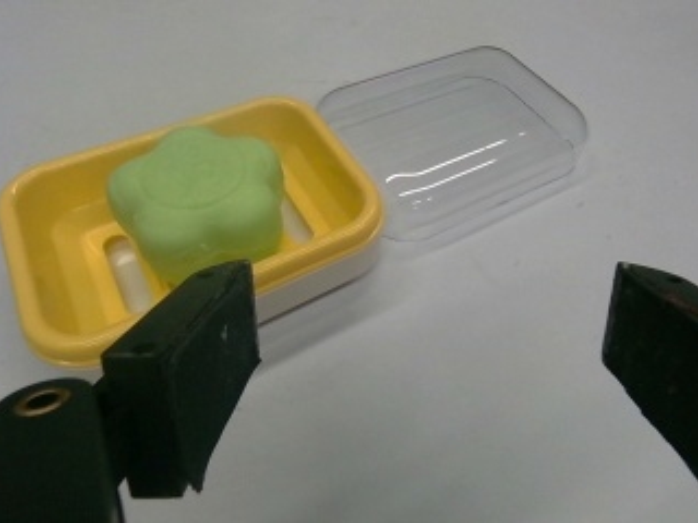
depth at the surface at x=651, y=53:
15.8 inches.
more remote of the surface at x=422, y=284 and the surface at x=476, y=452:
The surface at x=422, y=284.
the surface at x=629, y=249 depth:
11.3 inches.
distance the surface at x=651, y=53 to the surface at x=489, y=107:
6.9 inches.
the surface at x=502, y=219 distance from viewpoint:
11.9 inches.
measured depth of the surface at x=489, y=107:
14.5 inches.
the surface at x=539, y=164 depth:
13.0 inches.
